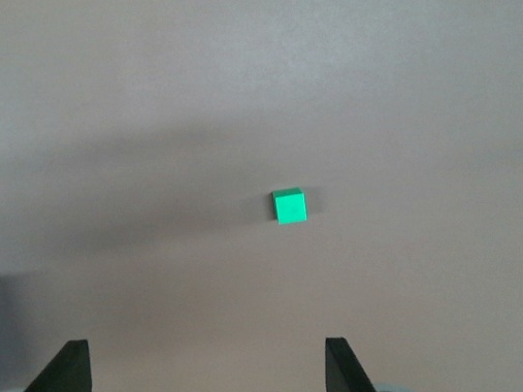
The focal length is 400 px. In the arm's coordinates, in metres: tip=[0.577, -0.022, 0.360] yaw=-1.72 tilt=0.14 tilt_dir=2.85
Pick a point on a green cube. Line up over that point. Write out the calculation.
Green cube: at (288, 200)
Going straight down, the gripper lands at: (229, 173)
Error right in the picture ≈ 0.074 m
Error up in the picture ≈ -0.028 m
Picture right, in the arm's axes = (cos(yaw), sin(yaw)) = (cos(-1.72), sin(-1.72)) = (-0.149, -0.989)
Picture up, in the arm's axes = (-sin(yaw), cos(yaw)) = (0.989, -0.149)
Move = error right × picture right + error up × picture up = 0.074 × (-0.149, -0.989) + (-0.028) × (0.989, -0.149) = (-0.039, -0.069) m
Target = tip + move = (0.577, -0.022) + (-0.039, -0.069) = (0.538, -0.091) m
Distance to move = √((-0.039)² + (-0.069)²) = 0.079 m
Already lined up (within 0.02 m)? 0.079 ≥ 0.02, so no
